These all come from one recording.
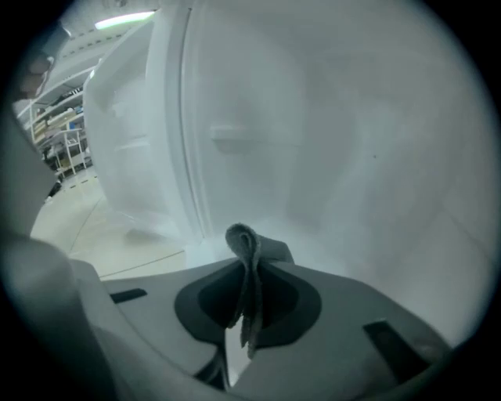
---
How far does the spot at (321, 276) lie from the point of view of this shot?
Approximately 0.061 m.
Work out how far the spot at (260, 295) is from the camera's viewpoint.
0.085 m.
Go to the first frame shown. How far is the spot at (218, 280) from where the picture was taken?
0.064 m, roughly.
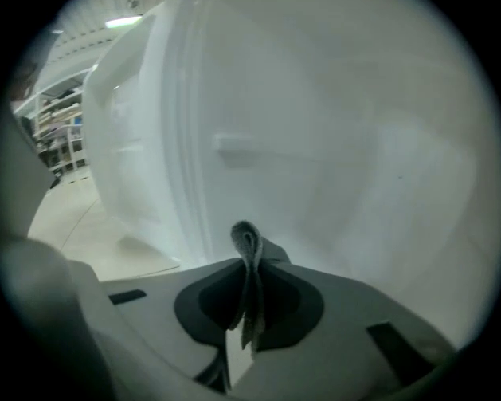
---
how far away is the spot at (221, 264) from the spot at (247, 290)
0.036 m
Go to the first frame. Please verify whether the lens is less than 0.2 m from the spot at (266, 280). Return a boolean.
true
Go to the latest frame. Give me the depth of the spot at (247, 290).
I'd say 0.090 m.
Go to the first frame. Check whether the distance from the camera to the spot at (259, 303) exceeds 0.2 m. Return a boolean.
false
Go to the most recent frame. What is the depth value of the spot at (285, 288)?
Close to 0.067 m.
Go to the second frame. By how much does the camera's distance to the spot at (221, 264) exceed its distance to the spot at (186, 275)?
Just about 0.021 m.
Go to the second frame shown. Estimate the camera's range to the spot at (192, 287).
About 0.054 m.
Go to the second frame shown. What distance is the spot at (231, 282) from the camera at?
Depth: 0.077 m.
